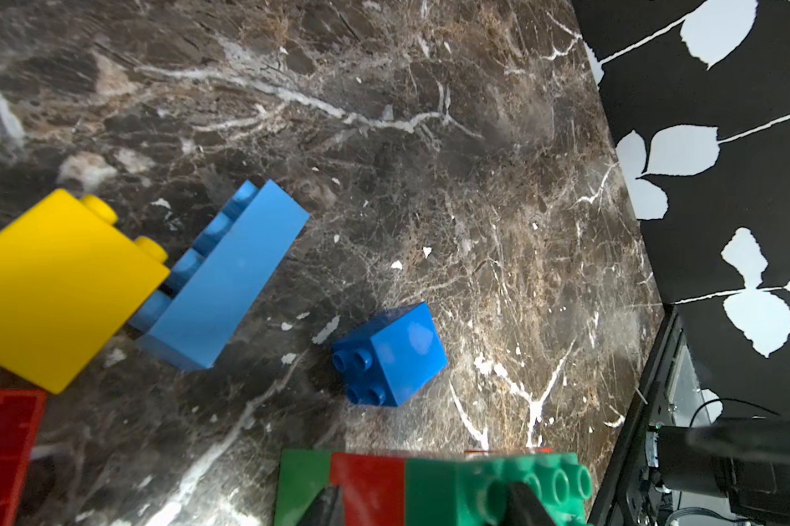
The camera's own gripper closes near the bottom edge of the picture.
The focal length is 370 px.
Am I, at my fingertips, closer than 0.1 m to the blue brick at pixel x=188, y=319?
yep

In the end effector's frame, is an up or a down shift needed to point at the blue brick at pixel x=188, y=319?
up

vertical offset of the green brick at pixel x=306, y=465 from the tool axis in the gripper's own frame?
down by 3.1 cm

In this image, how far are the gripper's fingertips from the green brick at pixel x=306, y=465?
6.2 cm

